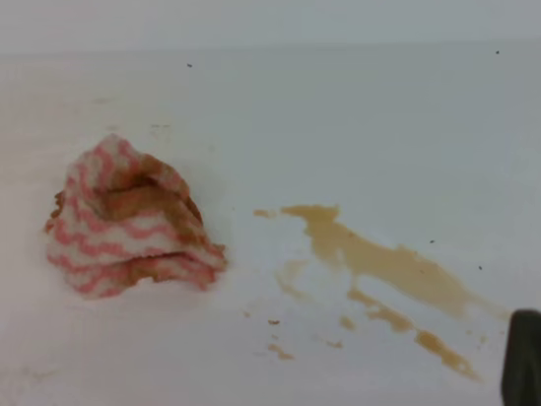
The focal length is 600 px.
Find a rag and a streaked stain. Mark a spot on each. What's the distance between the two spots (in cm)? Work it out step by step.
Rag: pixel (122, 220), depth: about 36.3 cm
Streaked stain: pixel (385, 263), depth: about 41.2 cm
Offset across the image: about 16.9 cm
Depth offset = 41.2 - 36.3 = 4.9 cm
Distance = sqrt(offset across the image^2 + depth offset^2) = sqrt(16.9^2 + 4.9^2) = 17.6 cm
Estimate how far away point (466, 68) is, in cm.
65.5
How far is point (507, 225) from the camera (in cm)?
45.9
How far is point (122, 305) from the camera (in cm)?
36.3
